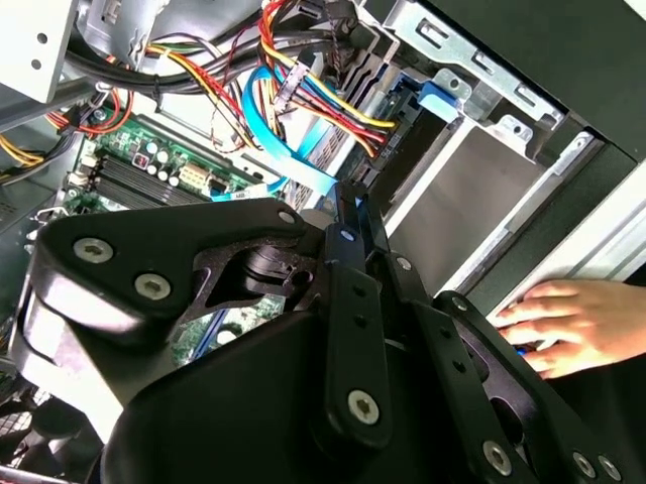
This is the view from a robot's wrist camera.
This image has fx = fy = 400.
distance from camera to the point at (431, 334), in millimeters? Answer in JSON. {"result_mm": 91}
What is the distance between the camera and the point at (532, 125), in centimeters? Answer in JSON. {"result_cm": 17}
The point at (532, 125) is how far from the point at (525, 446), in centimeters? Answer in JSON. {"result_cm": 13}
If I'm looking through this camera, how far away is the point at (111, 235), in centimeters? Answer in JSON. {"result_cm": 8}
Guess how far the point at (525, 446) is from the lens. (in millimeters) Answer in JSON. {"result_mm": 89}
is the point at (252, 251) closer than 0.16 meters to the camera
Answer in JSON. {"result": true}
